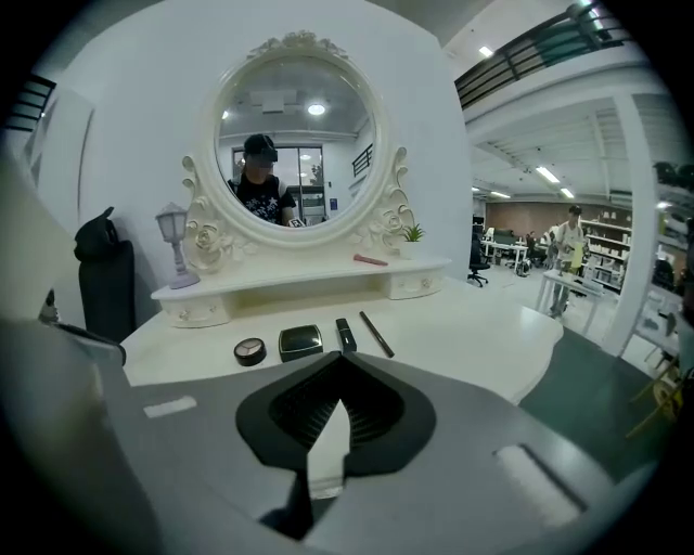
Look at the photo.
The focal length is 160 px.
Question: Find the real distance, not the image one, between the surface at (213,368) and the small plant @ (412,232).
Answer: 49.9 cm

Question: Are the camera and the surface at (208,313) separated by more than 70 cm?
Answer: No

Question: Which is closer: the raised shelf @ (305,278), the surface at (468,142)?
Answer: The raised shelf @ (305,278)

